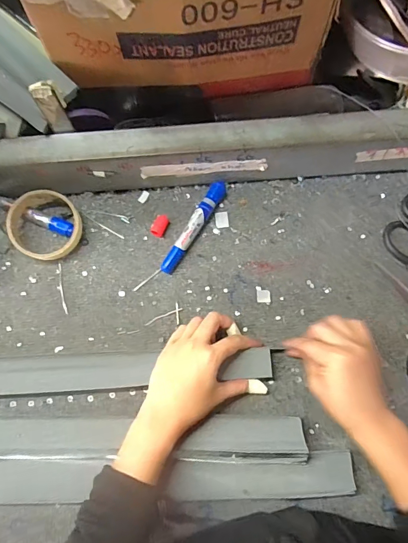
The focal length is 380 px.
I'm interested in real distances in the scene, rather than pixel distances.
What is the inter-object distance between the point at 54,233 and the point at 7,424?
0.23 m

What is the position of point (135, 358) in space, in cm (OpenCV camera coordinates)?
(-8.2, 10.5, 45.8)

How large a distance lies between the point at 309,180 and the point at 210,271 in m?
0.18

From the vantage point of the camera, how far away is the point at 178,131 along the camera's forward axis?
444 millimetres

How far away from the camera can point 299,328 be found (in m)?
0.46

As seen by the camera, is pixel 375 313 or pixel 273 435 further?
pixel 375 313

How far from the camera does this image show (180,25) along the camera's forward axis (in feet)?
1.24

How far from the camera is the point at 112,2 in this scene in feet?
1.16

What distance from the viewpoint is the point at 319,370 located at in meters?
0.40

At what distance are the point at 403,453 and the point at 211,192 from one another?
1.169ft

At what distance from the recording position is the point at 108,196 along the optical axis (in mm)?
520

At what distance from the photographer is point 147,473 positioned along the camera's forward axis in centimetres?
35.6

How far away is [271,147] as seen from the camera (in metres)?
0.45

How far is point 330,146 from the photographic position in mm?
456

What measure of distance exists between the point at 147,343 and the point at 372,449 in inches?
10.33

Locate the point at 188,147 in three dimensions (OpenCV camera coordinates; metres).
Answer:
(-0.018, -0.144, 0.445)

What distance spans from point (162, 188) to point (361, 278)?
284 mm

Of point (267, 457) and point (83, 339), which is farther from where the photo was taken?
point (83, 339)

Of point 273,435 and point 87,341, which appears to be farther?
point 87,341

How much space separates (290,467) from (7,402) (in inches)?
13.05

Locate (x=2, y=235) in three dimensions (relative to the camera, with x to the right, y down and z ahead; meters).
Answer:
(-0.258, -0.046, 0.493)
